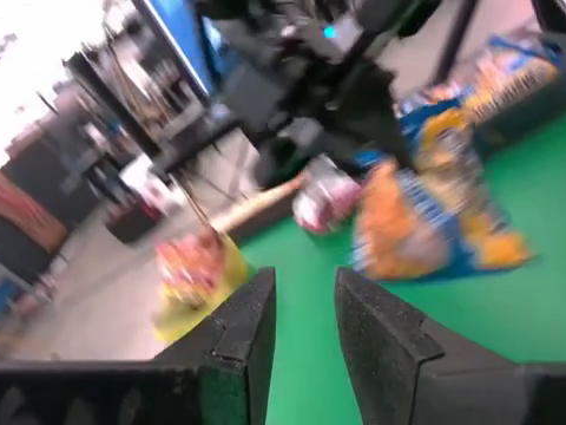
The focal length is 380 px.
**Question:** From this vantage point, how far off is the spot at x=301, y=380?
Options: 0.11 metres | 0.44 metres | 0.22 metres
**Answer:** 0.44 metres

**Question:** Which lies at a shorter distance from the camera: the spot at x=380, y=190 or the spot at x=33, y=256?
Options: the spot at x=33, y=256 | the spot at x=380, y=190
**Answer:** the spot at x=380, y=190

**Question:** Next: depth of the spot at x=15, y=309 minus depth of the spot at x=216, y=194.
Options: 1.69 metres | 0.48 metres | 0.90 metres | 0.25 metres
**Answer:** 0.90 metres

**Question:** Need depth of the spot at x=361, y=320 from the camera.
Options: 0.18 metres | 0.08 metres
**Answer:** 0.08 metres

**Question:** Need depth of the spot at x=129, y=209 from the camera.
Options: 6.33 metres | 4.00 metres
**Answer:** 4.00 metres

